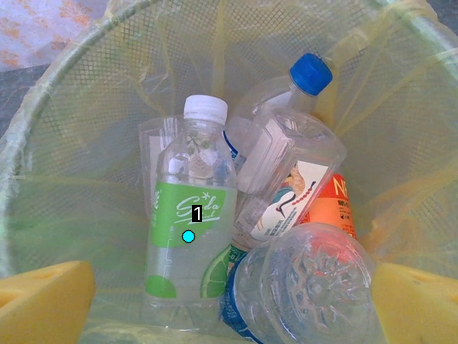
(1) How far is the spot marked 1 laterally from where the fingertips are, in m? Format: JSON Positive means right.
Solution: {"right_m": -0.028}
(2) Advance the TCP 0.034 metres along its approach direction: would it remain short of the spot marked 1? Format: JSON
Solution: {"result": true}
